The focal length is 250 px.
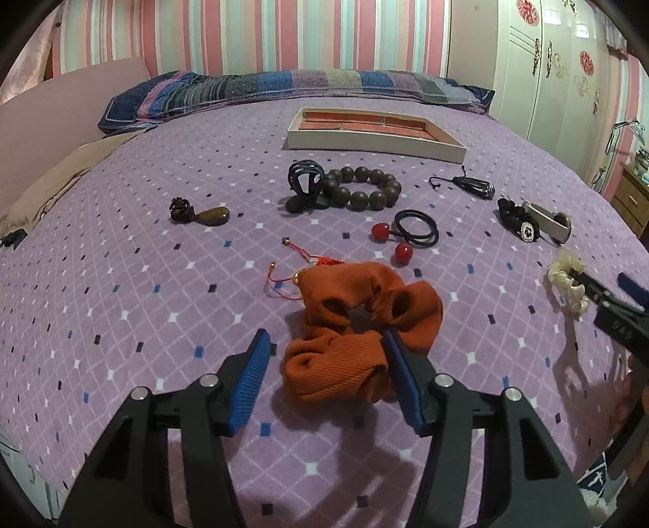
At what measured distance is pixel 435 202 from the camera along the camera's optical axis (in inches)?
10.63

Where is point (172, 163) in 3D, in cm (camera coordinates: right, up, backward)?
(-30.3, 20.5, -40.1)

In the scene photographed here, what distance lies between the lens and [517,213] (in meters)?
0.248

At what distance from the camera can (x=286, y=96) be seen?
3.075 feet

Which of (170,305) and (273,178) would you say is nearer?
(170,305)

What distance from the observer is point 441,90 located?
102.6 centimetres

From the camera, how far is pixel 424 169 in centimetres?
35.5

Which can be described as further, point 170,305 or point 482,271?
point 482,271

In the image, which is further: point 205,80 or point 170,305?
point 205,80

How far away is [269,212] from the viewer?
25.2 cm

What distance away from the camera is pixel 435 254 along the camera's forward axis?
203mm

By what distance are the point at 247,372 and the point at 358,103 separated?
40.31 inches

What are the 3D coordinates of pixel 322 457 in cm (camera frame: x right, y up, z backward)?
(-0.2, -10.4, -10.7)

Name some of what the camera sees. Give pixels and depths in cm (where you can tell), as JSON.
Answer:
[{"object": "orange scrunchie", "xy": [357, 329]}, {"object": "purple bedspread", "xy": [121, 284], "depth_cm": 17.4}, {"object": "jewelry tray", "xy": [367, 140], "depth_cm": 38.5}]

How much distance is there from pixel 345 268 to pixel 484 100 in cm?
158.1

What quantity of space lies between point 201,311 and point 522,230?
334 mm

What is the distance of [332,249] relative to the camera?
208 mm
